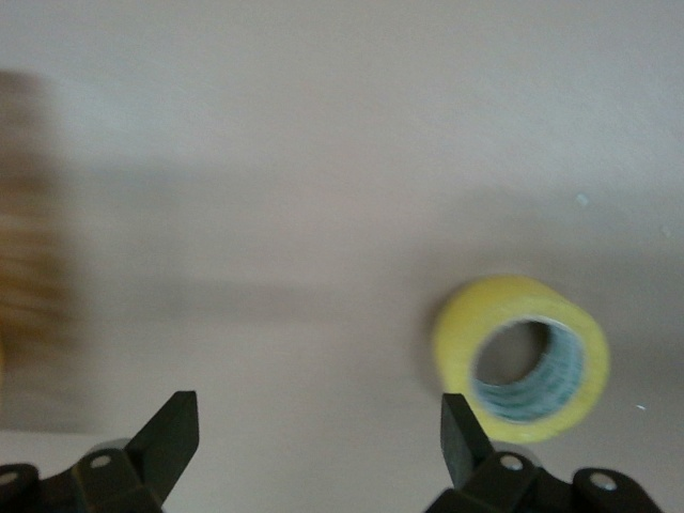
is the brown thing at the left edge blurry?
Yes, very blurry
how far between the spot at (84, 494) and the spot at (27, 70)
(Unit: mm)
309 millimetres
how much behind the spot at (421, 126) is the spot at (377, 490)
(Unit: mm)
70 millimetres
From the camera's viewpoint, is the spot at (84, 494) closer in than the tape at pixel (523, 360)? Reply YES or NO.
YES
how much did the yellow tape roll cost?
Can't tell from the photo
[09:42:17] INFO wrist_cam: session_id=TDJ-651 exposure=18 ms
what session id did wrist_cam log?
The logged session id is TDJ-651.
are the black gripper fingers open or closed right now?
Open
